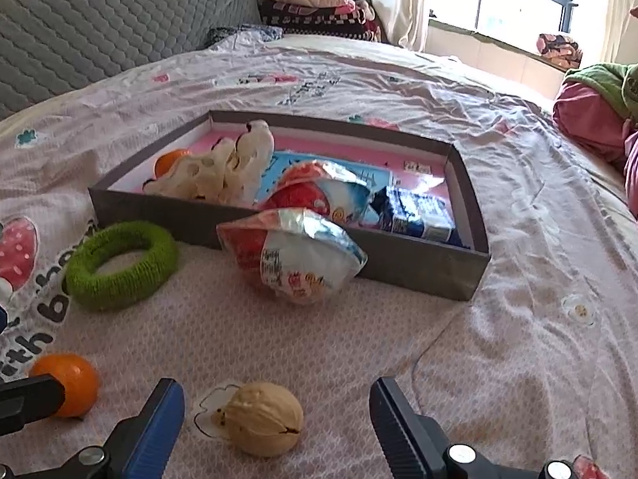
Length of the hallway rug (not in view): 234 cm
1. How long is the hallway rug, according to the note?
234 cm
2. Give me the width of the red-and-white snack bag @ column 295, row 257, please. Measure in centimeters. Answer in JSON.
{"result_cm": 5.1}
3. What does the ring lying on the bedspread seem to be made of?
Knitted yarn or fabric
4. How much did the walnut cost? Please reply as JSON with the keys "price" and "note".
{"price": null, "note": "The photo doesn't show what the walnut cost, so I can't tell."}
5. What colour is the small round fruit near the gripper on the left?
Orange
